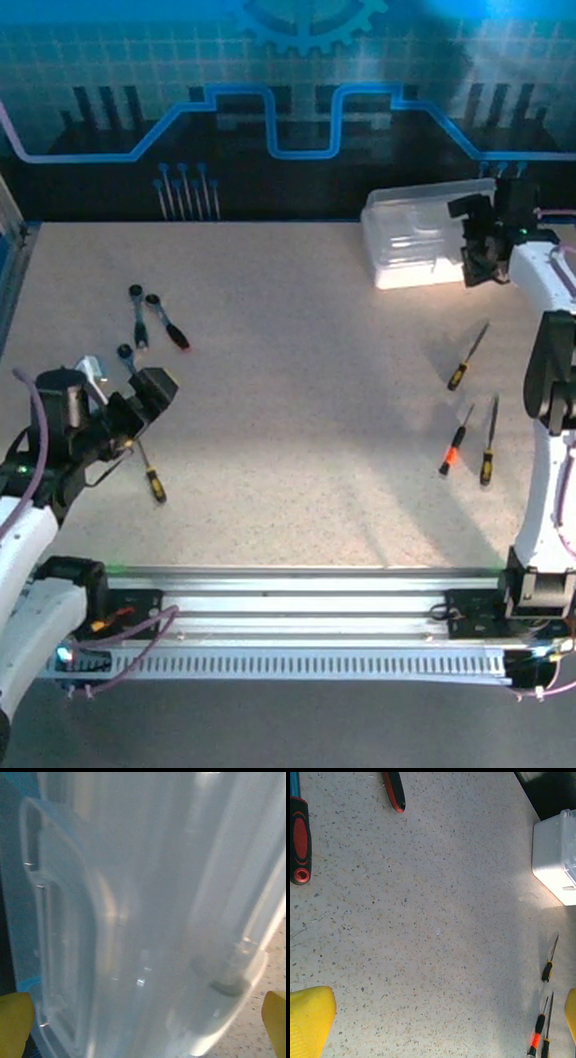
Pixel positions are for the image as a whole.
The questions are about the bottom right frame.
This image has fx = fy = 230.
the red-and-black screwdriver at (x=296, y=840) left or right of hand	left
in-hand camera vertical offset from the gripper axis to the red-and-black screwdriver at (x=296, y=840) (inches; use signs: + is down)	-1.7
